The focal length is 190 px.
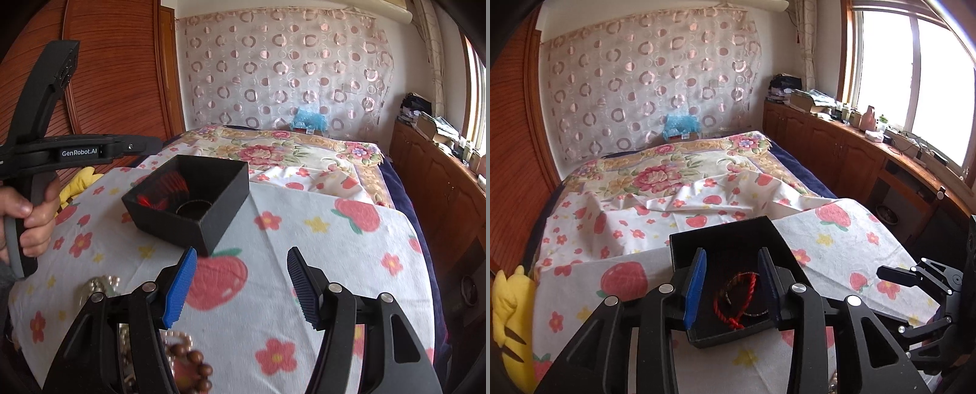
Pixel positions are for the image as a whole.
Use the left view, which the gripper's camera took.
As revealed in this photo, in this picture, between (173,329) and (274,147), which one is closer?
(173,329)

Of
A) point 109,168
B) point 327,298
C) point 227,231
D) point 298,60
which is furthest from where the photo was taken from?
point 298,60

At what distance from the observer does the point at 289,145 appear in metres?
1.151

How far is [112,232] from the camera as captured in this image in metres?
0.238

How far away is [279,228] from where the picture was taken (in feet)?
0.760

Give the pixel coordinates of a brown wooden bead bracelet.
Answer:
[194,367]

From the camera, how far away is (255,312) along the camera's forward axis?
15.1 centimetres

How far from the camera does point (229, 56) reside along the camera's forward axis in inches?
61.08

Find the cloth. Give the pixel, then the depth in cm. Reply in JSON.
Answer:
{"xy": [304, 242], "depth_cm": 21.1}

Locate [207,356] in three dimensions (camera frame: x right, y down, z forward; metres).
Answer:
(-0.029, 0.130, 0.118)

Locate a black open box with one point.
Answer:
[219,194]

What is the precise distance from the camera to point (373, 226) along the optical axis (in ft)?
0.716

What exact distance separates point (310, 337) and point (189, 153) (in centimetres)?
105.7

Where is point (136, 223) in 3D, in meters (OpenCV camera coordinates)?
(-0.148, 0.026, 0.231)

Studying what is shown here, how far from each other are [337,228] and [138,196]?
0.274 metres

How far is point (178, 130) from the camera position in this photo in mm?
2122

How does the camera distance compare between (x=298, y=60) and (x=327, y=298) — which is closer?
(x=327, y=298)

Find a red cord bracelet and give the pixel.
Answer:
(160, 203)

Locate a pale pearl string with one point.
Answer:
(100, 287)

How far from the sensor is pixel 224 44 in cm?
146.6

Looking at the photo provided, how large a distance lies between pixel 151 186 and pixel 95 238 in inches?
5.17

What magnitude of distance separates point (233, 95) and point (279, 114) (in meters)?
0.565

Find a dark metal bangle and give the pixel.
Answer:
(194,207)
